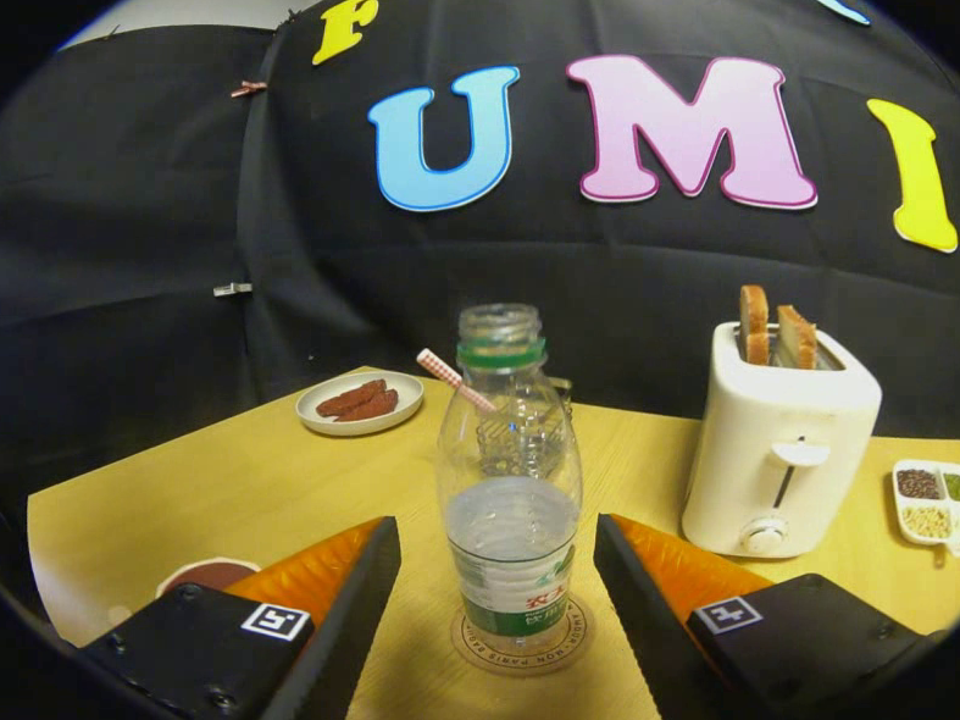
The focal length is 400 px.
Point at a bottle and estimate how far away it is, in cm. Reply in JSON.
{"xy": [511, 478], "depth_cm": 12.3}
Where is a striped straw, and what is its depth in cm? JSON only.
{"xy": [429, 360], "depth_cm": 32.6}
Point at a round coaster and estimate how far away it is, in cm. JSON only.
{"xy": [560, 649], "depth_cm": 16.1}
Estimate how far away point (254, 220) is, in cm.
86.9
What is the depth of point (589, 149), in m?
0.484
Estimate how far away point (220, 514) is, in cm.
31.7
